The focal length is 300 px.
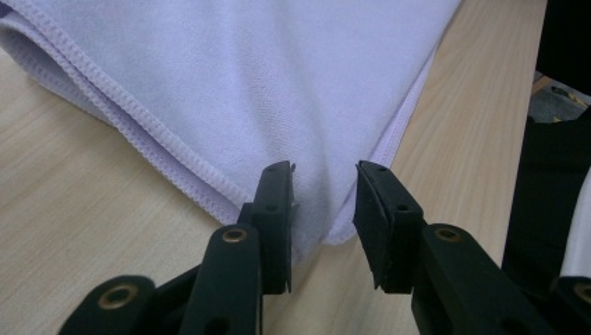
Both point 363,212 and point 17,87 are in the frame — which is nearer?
point 363,212

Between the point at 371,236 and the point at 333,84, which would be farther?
the point at 333,84

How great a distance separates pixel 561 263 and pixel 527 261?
1.9cm

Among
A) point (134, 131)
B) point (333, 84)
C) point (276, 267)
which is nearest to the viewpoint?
point (276, 267)

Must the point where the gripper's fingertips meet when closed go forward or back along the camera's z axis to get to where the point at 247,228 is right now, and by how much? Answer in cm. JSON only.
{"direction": "back", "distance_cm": 4.3}

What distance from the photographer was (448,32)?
25.7 cm

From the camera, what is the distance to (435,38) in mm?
235

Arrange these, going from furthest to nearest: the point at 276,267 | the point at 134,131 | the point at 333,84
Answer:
1. the point at 333,84
2. the point at 134,131
3. the point at 276,267

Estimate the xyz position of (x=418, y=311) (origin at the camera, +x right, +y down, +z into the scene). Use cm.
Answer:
(2.9, 3.4, 7.1)

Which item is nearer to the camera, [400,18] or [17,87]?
[17,87]

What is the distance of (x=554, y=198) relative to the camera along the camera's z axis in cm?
24.7

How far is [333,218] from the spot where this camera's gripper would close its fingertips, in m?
0.019

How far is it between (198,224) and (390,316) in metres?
0.095

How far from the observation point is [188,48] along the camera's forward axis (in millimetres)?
158

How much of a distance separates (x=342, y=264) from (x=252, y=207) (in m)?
0.084

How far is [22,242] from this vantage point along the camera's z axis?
0.120 metres

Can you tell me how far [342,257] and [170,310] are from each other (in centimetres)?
10.0

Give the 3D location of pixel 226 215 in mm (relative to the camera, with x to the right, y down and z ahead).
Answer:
(-27, 18, 116)

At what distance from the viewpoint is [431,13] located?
0.248m

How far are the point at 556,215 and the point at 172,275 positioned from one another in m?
0.280

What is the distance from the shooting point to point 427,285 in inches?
2.68

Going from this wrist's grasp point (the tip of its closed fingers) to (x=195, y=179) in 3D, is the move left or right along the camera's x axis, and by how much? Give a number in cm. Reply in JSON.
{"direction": "left", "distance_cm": 4.8}

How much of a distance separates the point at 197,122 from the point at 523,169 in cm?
28.6

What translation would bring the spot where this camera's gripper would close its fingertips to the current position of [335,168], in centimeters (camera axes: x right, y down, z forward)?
(0.9, -0.7, 3.0)

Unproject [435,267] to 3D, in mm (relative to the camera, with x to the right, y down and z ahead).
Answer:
(28, 20, 61)

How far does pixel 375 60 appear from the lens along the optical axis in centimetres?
19.3

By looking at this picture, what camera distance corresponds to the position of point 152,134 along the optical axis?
0.358ft
